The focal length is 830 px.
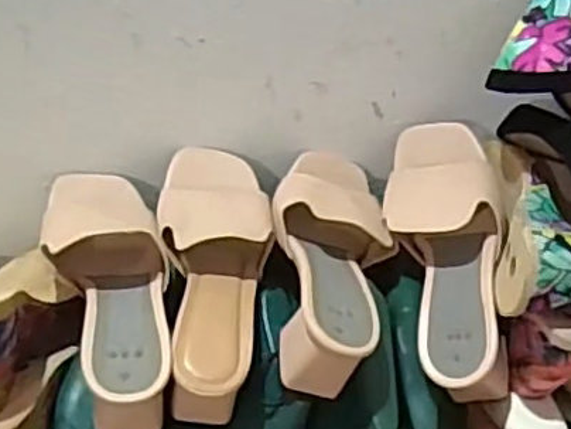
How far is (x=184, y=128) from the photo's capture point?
2.287 ft

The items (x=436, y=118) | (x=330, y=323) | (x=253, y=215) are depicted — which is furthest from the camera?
(x=436, y=118)

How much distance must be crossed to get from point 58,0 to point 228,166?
0.190 meters

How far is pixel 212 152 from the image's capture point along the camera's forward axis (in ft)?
2.316

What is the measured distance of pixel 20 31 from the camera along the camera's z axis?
614mm

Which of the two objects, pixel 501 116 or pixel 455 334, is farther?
pixel 501 116

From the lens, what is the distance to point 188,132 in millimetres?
701

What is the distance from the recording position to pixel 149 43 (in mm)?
644

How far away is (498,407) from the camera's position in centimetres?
62.0

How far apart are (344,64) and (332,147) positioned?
7.8 centimetres

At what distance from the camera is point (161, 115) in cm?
68.6

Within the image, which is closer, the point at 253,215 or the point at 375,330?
the point at 375,330

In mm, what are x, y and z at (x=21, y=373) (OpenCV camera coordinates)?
(-186, 112, 595)

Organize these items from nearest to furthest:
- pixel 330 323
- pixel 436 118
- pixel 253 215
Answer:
pixel 330 323, pixel 253 215, pixel 436 118

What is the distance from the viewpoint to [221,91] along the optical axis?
67.9 centimetres

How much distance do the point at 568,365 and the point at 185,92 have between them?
1.186ft

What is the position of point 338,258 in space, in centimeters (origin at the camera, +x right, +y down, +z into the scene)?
(4.1, 3.4, 64.0)

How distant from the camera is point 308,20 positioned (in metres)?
0.649

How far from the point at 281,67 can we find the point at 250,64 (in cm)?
2.6

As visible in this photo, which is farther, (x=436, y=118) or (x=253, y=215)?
(x=436, y=118)

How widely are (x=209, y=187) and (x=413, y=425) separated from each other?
0.811 ft

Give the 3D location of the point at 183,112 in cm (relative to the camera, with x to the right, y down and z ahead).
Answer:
(-8.5, -8.5, 68.9)

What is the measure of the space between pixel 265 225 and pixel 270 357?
0.097 m
